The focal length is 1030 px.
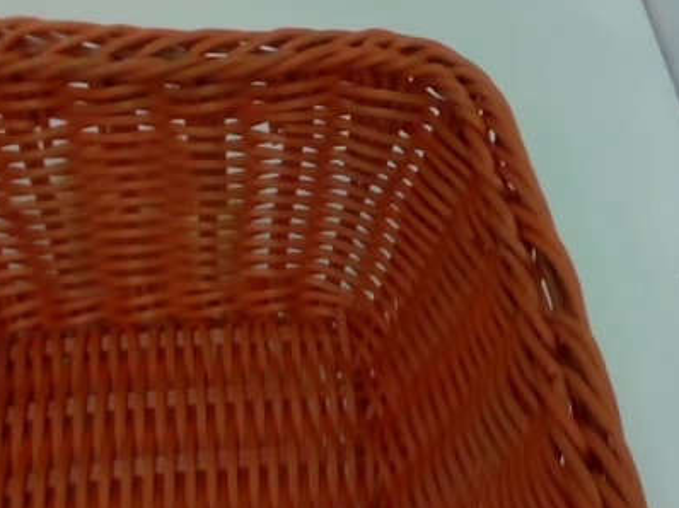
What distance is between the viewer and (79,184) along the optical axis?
0.29 metres

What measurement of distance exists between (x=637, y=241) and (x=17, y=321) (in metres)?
0.25

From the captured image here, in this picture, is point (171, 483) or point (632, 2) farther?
point (632, 2)

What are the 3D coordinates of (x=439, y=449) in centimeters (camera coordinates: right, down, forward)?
(2.7, 5.4, 28.1)

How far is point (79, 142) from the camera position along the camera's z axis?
0.28 meters

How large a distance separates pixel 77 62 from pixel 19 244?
0.218 ft

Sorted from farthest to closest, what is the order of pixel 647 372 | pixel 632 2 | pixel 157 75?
pixel 632 2, pixel 647 372, pixel 157 75

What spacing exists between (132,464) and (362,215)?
99mm

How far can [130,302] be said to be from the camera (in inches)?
12.90

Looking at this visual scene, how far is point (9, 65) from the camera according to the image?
0.26 m

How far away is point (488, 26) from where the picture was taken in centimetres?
50.6

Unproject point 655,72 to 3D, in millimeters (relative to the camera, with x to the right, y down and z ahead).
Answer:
(159, -91, 514)

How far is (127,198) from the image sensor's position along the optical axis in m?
0.30

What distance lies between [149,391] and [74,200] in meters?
0.07

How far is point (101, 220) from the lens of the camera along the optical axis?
11.84 inches

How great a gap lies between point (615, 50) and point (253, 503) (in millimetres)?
324

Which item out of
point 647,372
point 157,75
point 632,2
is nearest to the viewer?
point 157,75

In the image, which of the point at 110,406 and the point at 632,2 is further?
the point at 632,2

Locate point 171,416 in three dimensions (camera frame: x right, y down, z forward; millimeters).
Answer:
(-51, 50, 318)

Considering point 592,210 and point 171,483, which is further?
point 592,210

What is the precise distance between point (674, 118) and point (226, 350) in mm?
270

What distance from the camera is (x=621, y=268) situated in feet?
1.36

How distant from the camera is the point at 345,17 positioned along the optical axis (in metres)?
0.48
